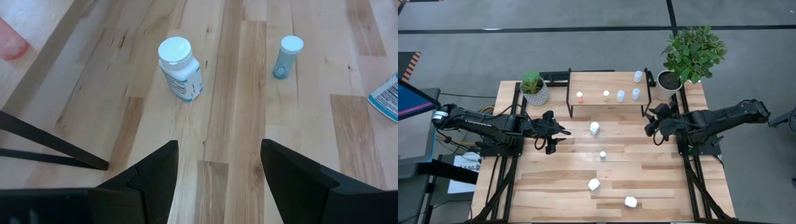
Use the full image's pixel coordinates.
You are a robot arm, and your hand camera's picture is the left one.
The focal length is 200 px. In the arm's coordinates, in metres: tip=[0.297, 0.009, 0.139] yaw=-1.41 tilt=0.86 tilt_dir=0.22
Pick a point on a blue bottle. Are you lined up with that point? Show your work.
Blue bottle: at (286, 56)
Where the gripper would land if lowered straight down: (219, 191)
Error right in the image: about 0.093 m
Error up in the image: about 0.153 m
Image right, in the arm's axes = (cos(yaw), sin(yaw)) = (cos(-1.41), sin(-1.41)) = (0.160, -0.987)
Image up, in the arm's axes = (-sin(yaw), cos(yaw)) = (0.987, 0.160)
Move = error right * image right + error up * image up = 0.093 * (0.160, -0.987) + 0.153 * (0.987, 0.160) = (0.166, -0.067) m
Goal = tip + move = (0.297, 0.009) + (0.166, -0.067) = (0.463, -0.058) m
Length of the move = sqrt(0.166^2 + (-0.067)^2) = 0.179 m
Lined up (within 0.02 m)? 0.179 >= 0.02, so no
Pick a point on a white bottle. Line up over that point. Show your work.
White bottle: at (180, 67)
Where the gripper would land if lowered straight down: (219, 191)
Error right in the image: about -0.039 m
Error up in the image: about 0.126 m
Image right, in the arm's axes = (cos(yaw), sin(yaw)) = (cos(-1.41), sin(-1.41)) = (0.160, -0.987)
Image up, in the arm's axes = (-sin(yaw), cos(yaw)) = (0.987, 0.160)
Move = error right * image right + error up * image up = -0.039 * (0.160, -0.987) + 0.126 * (0.987, 0.160) = (0.118, 0.059) m
Goal = tip + move = (0.297, 0.009) + (0.118, 0.059) = (0.415, 0.068) m
Length of the move = sqrt(0.118^2 + 0.059^2) = 0.132 m
Lined up to begin with (within 0.02 m)? 0.132 >= 0.02, so no
